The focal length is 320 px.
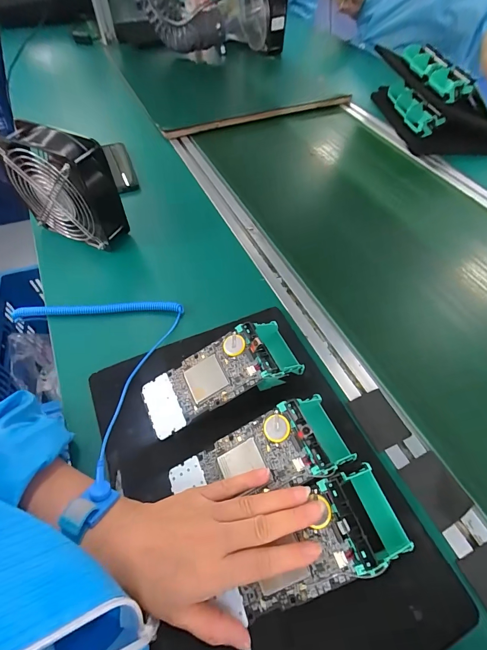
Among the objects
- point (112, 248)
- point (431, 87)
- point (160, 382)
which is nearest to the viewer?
point (160, 382)

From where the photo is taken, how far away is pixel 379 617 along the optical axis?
10.31 inches

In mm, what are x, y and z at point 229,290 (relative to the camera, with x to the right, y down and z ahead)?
(-26, -62, 588)

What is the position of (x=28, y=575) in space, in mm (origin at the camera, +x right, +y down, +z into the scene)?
(-123, 143, 185)

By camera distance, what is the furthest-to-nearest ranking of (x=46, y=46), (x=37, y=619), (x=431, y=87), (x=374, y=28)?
(x=46, y=46), (x=374, y=28), (x=431, y=87), (x=37, y=619)

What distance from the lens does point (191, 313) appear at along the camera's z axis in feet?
2.073

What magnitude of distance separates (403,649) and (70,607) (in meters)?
0.246

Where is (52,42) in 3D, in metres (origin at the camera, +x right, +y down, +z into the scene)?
(-0.645, -0.955, 1.095)

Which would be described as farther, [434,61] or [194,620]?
[434,61]

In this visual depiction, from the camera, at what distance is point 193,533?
0.818 feet

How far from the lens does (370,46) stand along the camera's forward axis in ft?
3.414

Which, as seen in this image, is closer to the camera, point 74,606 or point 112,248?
point 74,606

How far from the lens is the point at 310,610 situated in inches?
10.79

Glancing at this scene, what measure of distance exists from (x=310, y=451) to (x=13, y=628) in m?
0.218

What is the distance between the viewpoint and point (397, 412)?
1.185ft

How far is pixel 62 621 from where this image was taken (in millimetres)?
180

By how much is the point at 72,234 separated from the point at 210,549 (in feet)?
1.565

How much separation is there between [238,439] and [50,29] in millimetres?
1460

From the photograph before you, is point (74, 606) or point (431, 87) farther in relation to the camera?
point (431, 87)

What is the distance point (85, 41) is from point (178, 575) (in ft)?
4.582

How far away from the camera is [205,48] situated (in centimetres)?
92.8

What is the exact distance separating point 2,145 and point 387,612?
2.128 feet

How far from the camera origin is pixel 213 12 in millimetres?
856
